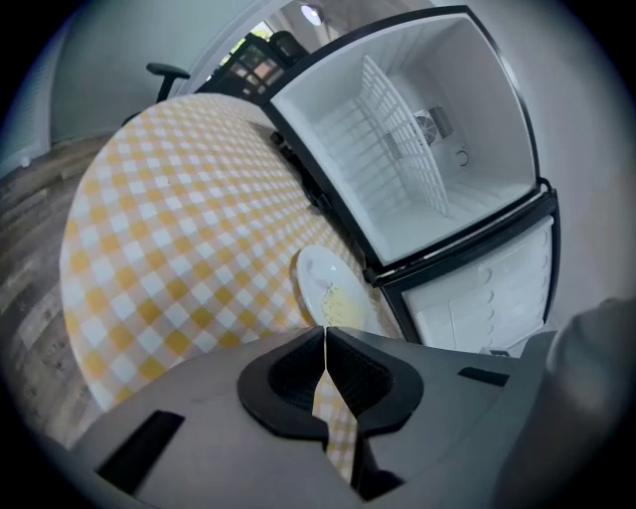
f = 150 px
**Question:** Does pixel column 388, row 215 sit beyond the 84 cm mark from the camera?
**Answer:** no

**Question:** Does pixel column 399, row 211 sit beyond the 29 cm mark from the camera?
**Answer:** yes

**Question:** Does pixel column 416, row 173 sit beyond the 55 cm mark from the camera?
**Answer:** no

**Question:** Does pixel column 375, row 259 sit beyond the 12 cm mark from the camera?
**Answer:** yes

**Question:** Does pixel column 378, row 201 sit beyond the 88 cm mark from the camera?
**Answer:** no

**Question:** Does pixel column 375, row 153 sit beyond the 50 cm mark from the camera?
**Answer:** no

